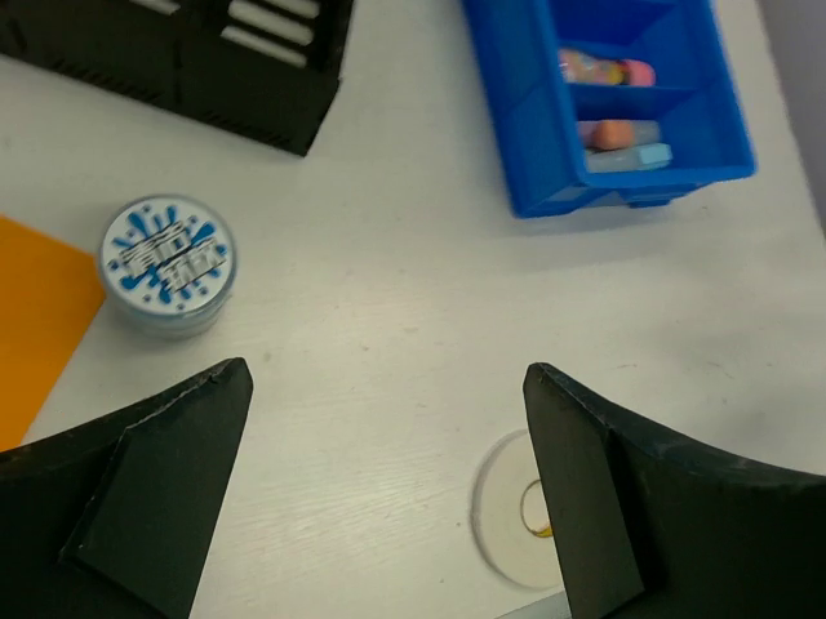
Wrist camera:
To push the orange folder off the nearer of the photo's left and right edges, which side of it do I poke, right or left? Format: JSON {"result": "right"}
Stitching this image onto the left end of a panorama, would the orange folder sit nearer the stitch line than the far edge? Format: JSON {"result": "no"}
